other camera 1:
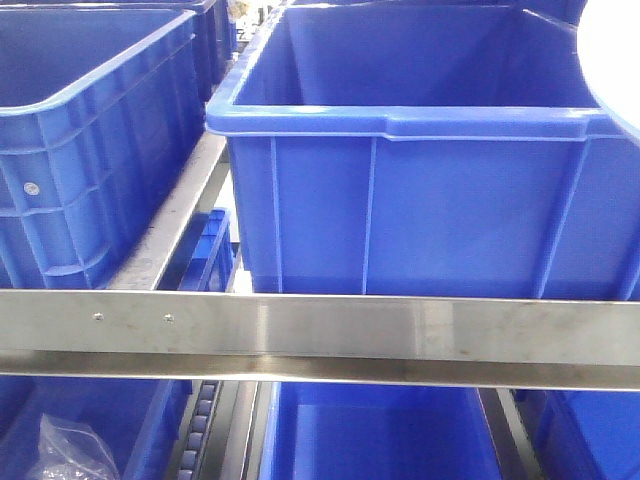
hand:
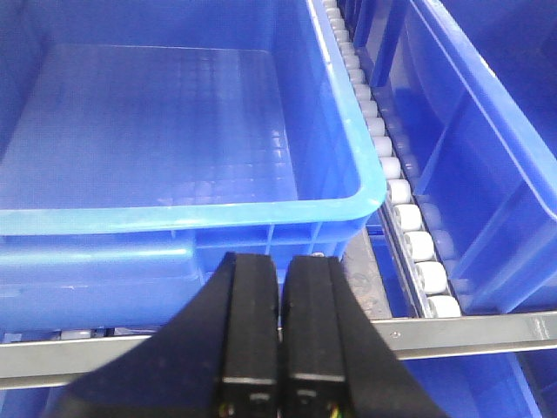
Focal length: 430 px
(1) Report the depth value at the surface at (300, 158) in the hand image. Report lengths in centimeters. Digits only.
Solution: 42.5
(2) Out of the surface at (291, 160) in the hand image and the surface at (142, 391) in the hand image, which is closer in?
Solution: surface at (142, 391) in the hand image
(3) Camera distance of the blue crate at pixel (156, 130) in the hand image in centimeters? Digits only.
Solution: 49.5
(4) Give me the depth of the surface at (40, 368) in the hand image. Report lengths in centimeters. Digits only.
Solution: 32.3
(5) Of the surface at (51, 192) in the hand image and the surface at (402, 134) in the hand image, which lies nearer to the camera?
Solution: surface at (51, 192) in the hand image
